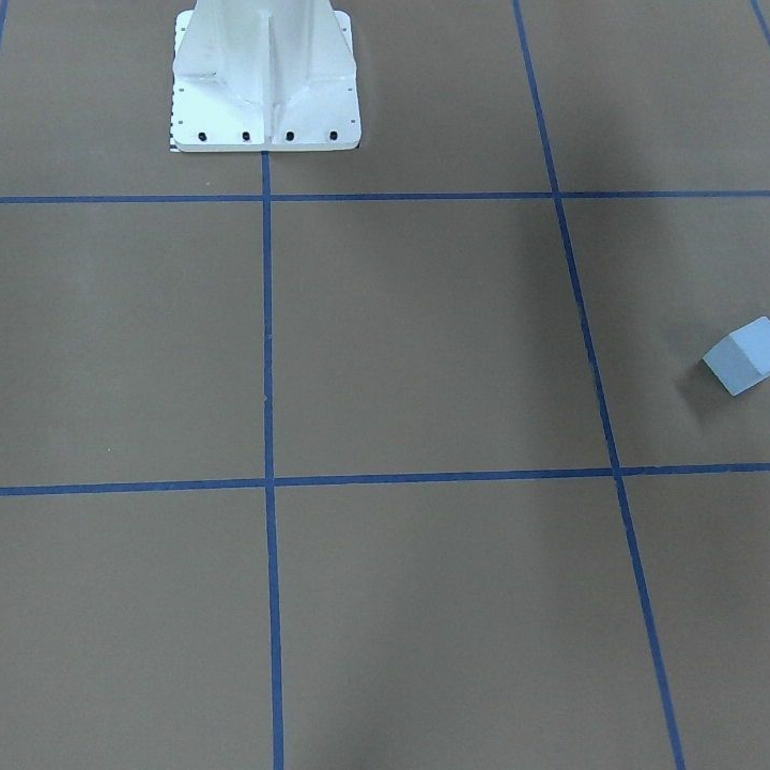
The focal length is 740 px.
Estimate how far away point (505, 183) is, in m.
1.023
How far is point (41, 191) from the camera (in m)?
0.979
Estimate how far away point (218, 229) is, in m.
0.969
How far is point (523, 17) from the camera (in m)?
1.162
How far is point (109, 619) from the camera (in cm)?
76.5
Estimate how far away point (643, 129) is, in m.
1.073
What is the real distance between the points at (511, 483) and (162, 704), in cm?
44.3
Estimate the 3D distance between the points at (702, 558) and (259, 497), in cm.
49.5
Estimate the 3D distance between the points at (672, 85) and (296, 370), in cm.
74.8
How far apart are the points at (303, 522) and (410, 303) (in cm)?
31.2
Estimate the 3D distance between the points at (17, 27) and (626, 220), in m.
0.928
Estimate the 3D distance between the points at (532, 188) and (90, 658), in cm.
80.9
